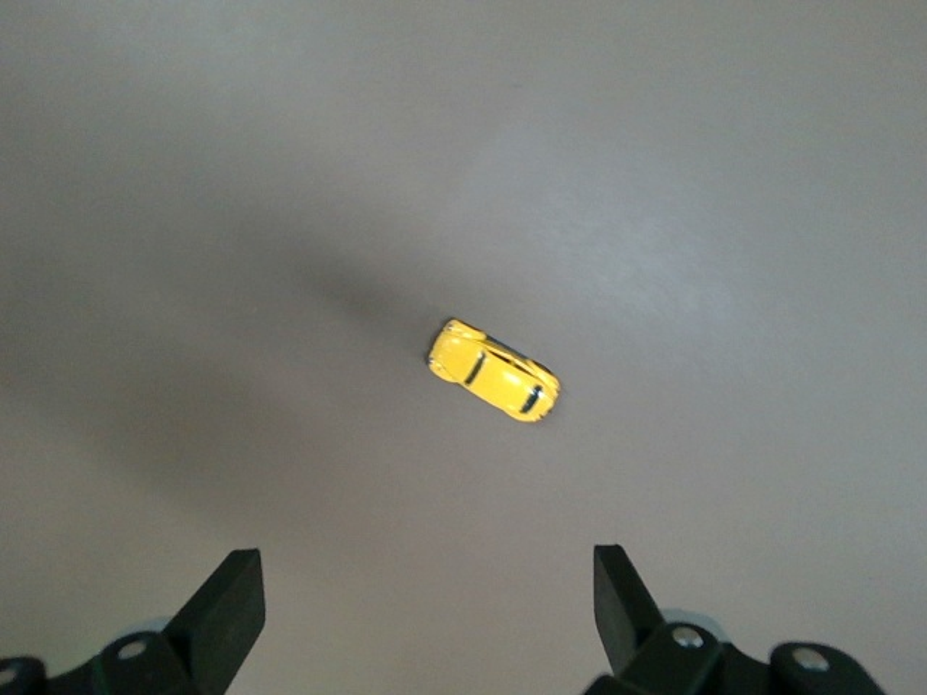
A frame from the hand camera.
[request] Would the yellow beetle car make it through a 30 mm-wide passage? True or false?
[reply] False
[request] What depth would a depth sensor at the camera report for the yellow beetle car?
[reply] 417 mm
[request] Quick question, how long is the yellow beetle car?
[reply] 103 mm
